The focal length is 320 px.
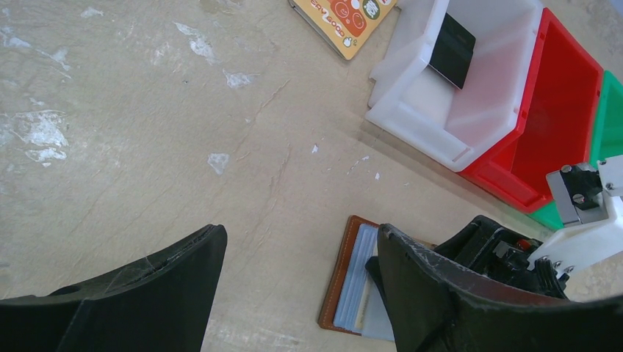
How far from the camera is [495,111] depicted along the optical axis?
0.971 feet

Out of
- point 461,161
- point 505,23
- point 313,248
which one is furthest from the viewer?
point 505,23

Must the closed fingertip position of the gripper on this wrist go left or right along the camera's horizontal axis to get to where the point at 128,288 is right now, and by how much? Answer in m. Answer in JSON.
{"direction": "left", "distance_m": 0.036}

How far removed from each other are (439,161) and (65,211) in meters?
0.309

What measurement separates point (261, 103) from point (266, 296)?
161 millimetres

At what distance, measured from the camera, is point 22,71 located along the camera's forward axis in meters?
0.200

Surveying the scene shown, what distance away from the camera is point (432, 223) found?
33.9 centimetres

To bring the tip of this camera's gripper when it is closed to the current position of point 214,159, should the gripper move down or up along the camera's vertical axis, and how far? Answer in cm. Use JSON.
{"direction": "up", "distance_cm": 4.0}

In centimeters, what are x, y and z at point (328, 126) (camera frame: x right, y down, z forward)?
(1.1, -4.8, 29.1)

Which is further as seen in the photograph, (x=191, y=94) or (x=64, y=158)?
(x=191, y=94)

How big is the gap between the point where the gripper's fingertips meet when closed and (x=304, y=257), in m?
0.135

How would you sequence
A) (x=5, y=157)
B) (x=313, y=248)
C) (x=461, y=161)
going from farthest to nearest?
(x=461, y=161) > (x=313, y=248) > (x=5, y=157)

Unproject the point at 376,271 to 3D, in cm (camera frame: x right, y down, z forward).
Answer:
(5.5, 8.5, 28.7)

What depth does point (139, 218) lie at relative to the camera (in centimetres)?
22.4

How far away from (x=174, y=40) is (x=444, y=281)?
0.250 meters

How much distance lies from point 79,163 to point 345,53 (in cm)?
23.0

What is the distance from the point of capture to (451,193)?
35.3cm

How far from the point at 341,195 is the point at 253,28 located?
0.540 feet

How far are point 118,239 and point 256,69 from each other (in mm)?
167

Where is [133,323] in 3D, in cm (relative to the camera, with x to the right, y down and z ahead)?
(-4.3, 3.4, 7.3)

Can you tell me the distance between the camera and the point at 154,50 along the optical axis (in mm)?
233

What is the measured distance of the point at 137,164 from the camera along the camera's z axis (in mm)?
225

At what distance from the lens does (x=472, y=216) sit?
0.365 m

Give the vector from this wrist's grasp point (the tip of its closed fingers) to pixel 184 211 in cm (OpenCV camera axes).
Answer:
(-9.2, 0.0, 8.8)

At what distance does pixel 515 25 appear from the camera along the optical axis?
12.59 inches

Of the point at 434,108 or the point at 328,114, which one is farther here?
the point at 434,108
